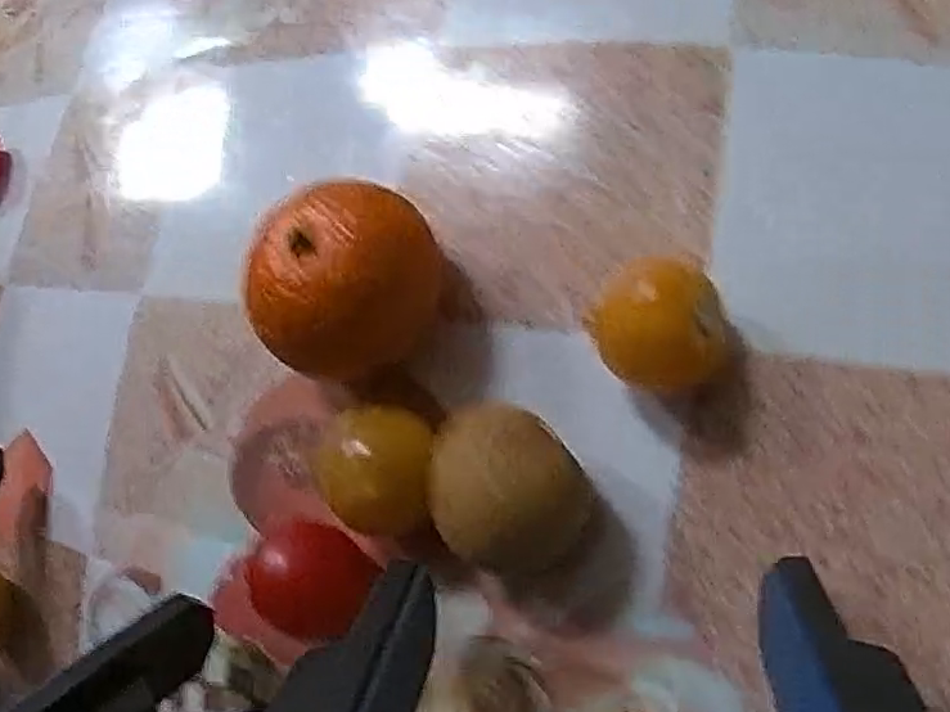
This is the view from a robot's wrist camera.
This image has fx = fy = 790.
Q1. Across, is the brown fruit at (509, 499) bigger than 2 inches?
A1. nope

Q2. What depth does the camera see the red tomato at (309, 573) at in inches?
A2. 4.9 inches

